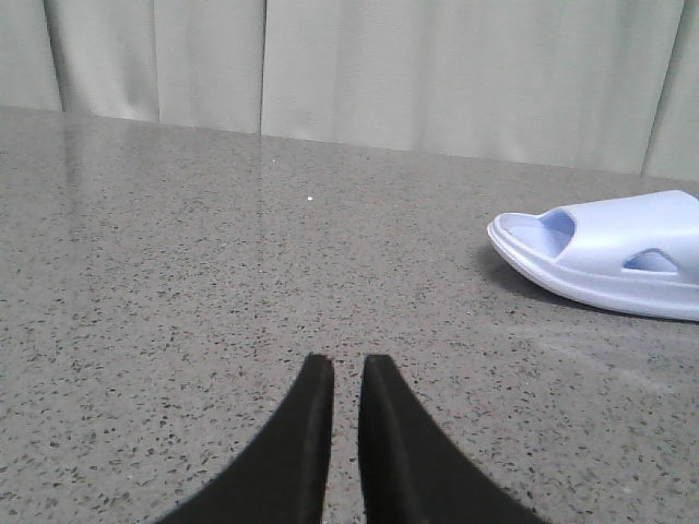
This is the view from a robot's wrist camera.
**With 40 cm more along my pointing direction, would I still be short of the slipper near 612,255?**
nope

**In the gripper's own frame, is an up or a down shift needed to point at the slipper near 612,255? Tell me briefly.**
Move the gripper down.

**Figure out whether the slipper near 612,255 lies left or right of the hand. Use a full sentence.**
With the gripper as reference, the slipper near 612,255 sits to the right.

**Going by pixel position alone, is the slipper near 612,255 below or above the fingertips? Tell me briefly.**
In the shot, the slipper near 612,255 is above the fingertips.

